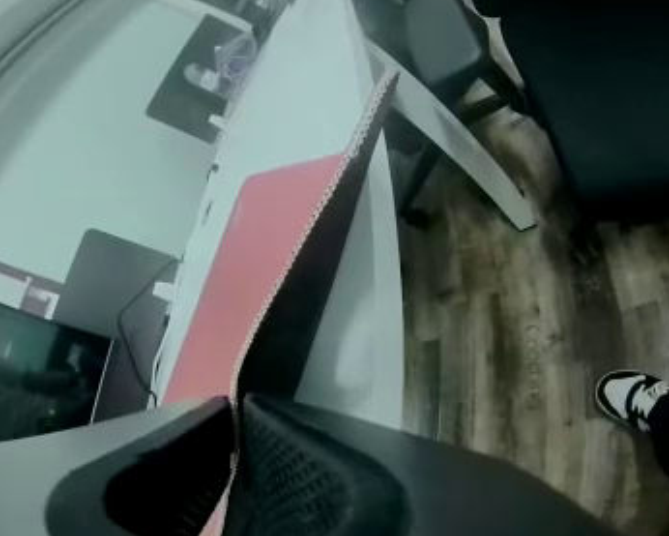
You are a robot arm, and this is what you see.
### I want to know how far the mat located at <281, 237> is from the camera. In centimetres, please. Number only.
29.7

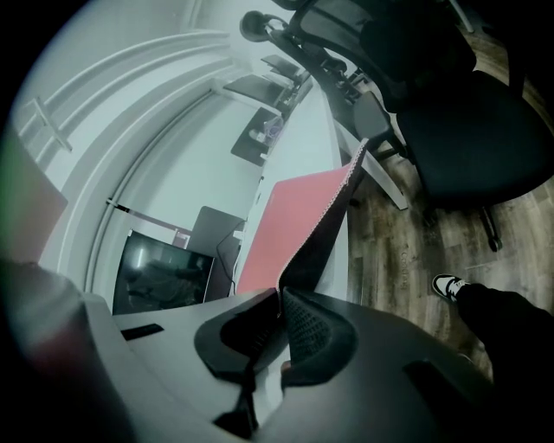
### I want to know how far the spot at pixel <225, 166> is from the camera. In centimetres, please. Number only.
106.7

